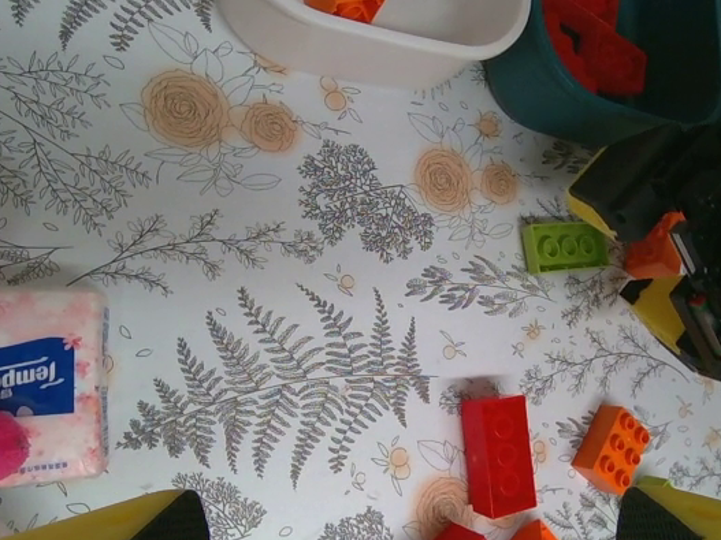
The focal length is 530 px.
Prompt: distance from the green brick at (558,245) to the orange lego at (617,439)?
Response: 0.129m

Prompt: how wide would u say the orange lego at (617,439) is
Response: 0.037m

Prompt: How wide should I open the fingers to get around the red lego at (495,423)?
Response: 0.035m

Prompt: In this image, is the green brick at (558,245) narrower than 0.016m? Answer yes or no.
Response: No

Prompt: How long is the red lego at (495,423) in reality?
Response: 0.065m

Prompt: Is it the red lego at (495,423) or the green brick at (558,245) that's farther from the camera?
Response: The green brick

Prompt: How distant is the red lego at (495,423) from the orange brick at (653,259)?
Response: 0.172m

